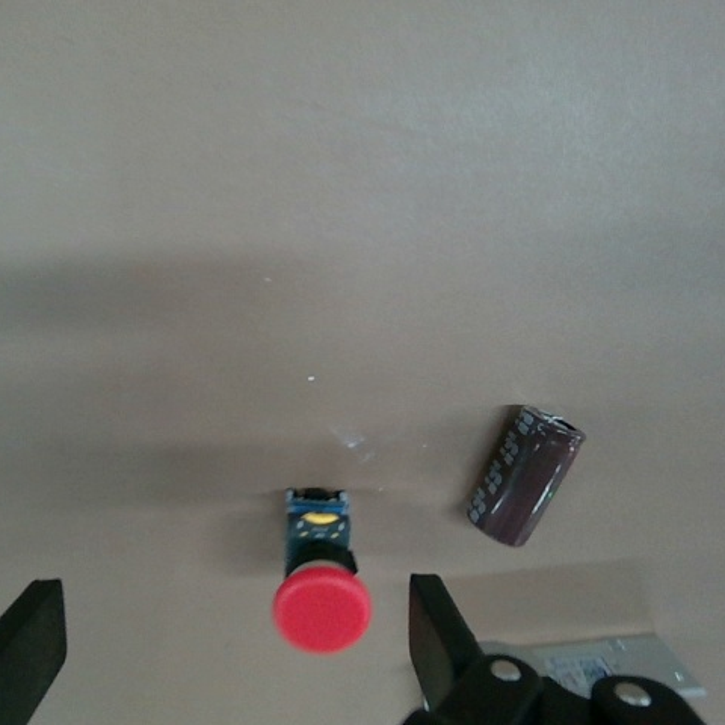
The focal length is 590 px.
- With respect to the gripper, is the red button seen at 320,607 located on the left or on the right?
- Right
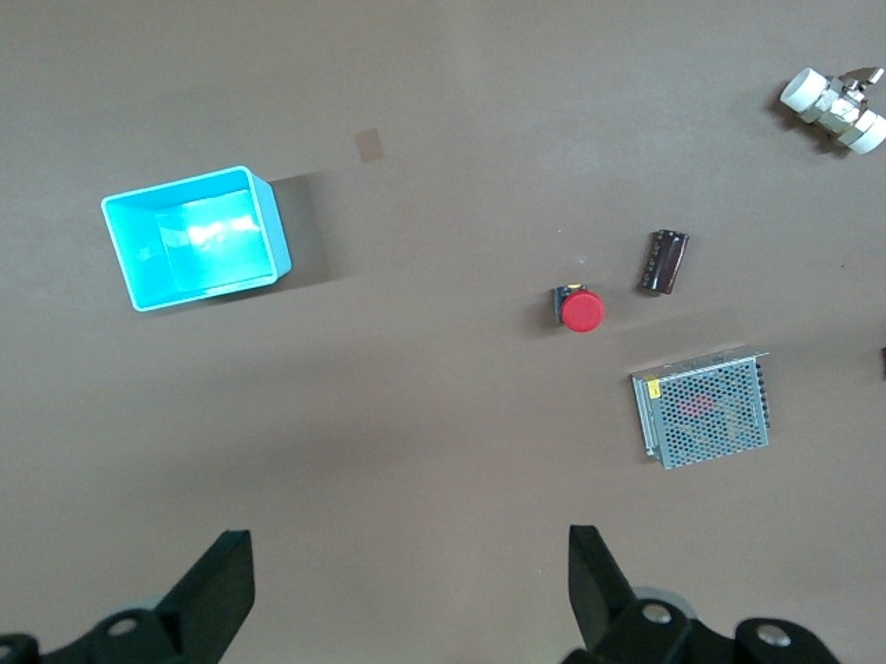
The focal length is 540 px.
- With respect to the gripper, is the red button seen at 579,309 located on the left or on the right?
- Right
